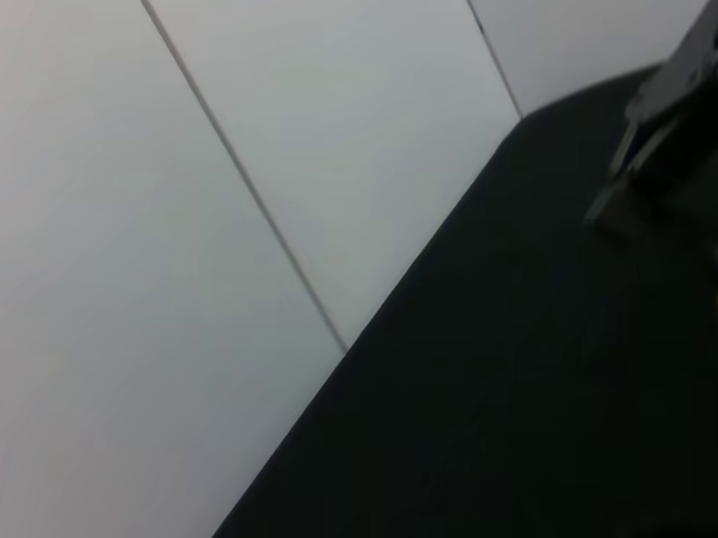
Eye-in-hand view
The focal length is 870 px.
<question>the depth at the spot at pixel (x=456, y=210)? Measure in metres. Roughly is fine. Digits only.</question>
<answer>0.66</answer>
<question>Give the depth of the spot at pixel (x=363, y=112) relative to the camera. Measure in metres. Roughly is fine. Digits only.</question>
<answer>0.60</answer>
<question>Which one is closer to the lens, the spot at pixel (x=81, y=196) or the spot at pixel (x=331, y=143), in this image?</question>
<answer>spot at pixel (x=81, y=196)</answer>
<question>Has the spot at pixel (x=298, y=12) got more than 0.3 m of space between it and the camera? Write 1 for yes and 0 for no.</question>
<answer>1</answer>
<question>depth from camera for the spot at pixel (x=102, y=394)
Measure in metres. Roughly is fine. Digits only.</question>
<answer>0.41</answer>
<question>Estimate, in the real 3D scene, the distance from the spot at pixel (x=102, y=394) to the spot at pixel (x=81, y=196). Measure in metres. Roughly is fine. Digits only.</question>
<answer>0.10</answer>
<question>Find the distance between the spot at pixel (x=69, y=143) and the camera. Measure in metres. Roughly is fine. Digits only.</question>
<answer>0.42</answer>
